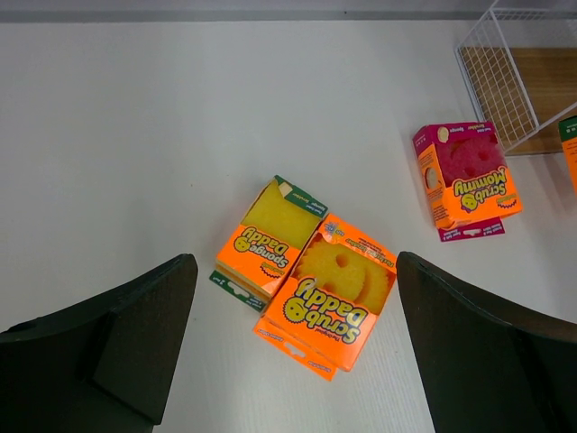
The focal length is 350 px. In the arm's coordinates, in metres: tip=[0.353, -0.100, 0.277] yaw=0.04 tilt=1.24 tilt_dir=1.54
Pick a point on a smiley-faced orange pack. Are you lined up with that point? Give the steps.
Smiley-faced orange pack: pixel (334, 294)
Going straight down, the gripper lands at: (252, 317)
Error right in the picture ≈ 0.082 m
Error up in the picture ≈ 0.021 m
Picture right, in the arm's axes = (cos(yaw), sin(yaw)) = (cos(0.04), sin(0.04)) = (0.999, 0.040)
Picture up, in the arm's axes = (-sin(yaw), cos(yaw)) = (-0.040, 0.999)
Move = error right · picture right + error up · picture up = 0.082 · (0.999, 0.040) + 0.021 · (-0.040, 0.999) = (0.081, 0.024) m
Target = tip + move = (0.353, -0.100) + (0.081, 0.024) = (0.434, -0.076) m
Distance to move = √(0.081² + 0.024²) = 0.084 m
Lined up (within 0.02 m)? 0.084 ≥ 0.02, so no
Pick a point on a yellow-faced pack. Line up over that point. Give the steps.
Yellow-faced pack: pixel (266, 239)
Going straight down, the gripper lands at: (252, 317)
Error right in the picture ≈ 0.008 m
Error up in the picture ≈ 0.074 m
Picture right, in the arm's axes = (cos(yaw), sin(yaw)) = (cos(0.04), sin(0.04)) = (0.999, 0.040)
Picture up, in the arm's axes = (-sin(yaw), cos(yaw)) = (-0.040, 0.999)
Move = error right · picture right + error up · picture up = 0.008 · (0.999, 0.040) + 0.074 · (-0.040, 0.999) = (0.005, 0.074) m
Target = tip + move = (0.353, -0.100) + (0.005, 0.074) = (0.358, -0.026) m
Distance to move = √(0.005² + 0.074²) = 0.074 m
Lined up before the move (within 0.02 m)? 0.074 ≥ 0.02, so no
